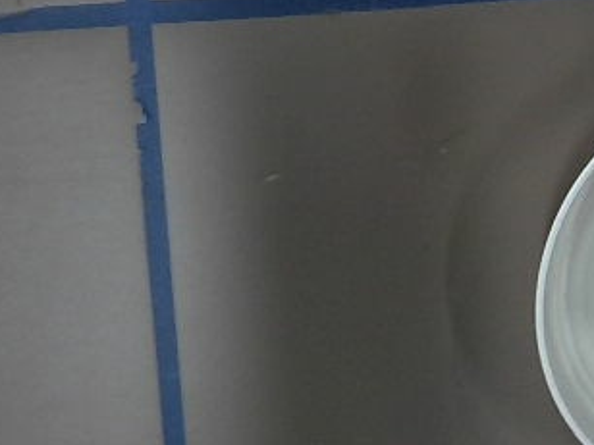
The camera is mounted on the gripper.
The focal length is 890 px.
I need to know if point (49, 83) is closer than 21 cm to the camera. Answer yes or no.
No.
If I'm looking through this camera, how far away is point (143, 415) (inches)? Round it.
In this image, the depth of point (143, 415) is roughly 16 in.
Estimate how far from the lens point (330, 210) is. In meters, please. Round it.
Point (330, 210) lies at roughly 0.39 m from the camera.
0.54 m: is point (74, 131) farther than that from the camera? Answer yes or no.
No.
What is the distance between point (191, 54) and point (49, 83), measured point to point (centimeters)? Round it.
Straight-line distance, point (191, 54) to point (49, 83): 6 cm.
